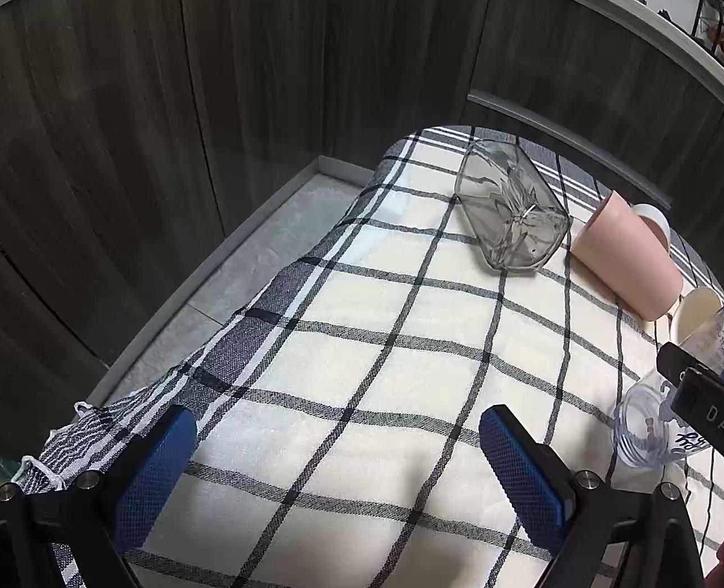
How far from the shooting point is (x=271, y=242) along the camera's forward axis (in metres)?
0.89

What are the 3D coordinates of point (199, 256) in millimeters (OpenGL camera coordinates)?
(-361, 87, -700)

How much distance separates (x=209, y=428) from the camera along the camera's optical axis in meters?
0.14

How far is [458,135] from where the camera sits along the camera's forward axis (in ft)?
1.27

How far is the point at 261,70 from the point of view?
587mm

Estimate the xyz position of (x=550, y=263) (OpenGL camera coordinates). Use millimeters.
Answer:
(166, 29, -268)

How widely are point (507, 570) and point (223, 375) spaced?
190 millimetres

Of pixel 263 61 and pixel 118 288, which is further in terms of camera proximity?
pixel 263 61

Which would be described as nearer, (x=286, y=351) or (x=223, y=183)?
(x=286, y=351)

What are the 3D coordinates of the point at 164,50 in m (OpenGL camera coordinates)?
(-0.290, 0.381, -0.360)

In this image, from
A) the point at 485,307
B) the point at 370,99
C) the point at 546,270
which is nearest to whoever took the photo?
the point at 485,307

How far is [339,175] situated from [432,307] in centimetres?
92.2

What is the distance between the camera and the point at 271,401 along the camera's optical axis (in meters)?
0.17

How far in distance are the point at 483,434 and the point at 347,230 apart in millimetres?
186

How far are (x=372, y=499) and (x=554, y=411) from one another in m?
0.13

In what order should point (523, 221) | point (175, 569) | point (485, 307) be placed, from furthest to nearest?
point (485, 307)
point (523, 221)
point (175, 569)

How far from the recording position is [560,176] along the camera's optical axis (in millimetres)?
374

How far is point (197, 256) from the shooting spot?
27.46 inches

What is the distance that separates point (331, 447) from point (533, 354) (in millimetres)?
146

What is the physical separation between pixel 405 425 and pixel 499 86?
2.580ft

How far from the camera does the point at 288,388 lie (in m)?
0.17

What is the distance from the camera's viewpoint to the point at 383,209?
0.28 meters

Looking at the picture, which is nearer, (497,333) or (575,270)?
(497,333)
